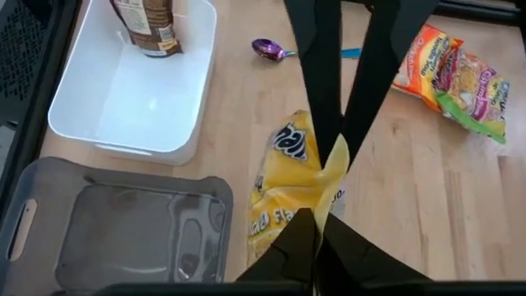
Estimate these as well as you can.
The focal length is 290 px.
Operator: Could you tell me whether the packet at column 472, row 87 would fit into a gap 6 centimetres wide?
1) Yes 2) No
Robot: 2)
